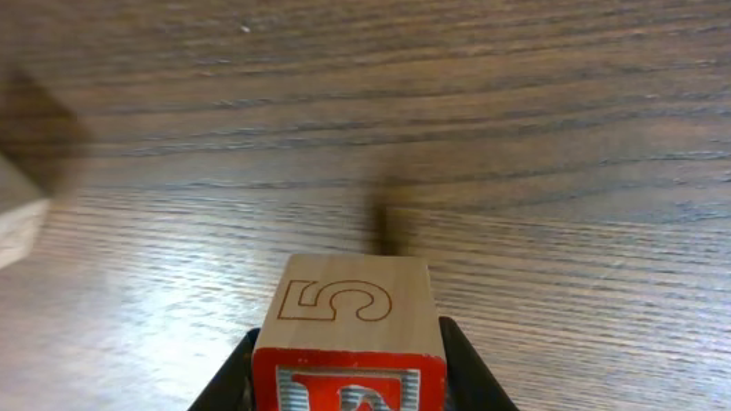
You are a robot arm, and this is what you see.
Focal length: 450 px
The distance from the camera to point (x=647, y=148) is 0.090 meters.
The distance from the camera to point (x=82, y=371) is 0.158 meters.
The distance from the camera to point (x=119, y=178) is 0.125 meters.
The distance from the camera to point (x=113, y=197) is 0.128 meters.
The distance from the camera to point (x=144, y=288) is 0.136 meters.
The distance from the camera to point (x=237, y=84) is 0.106 meters.
